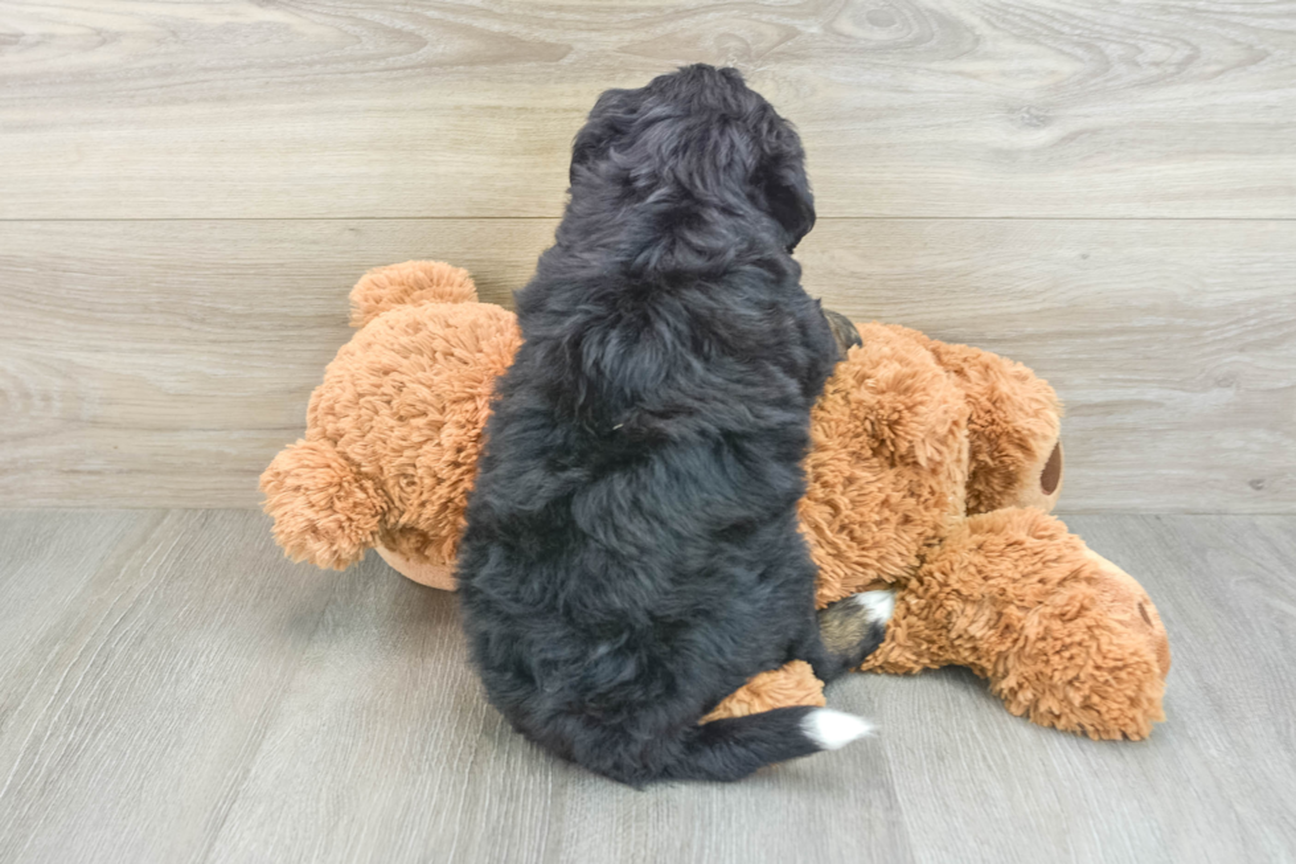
Seen from the camera, the brown teddy bear lies at a depth of 0.532 meters.
The camera is separated from the black puppy by 0.464 meters.
The span of the brown teddy bear from edge to edge is 0.192 meters.
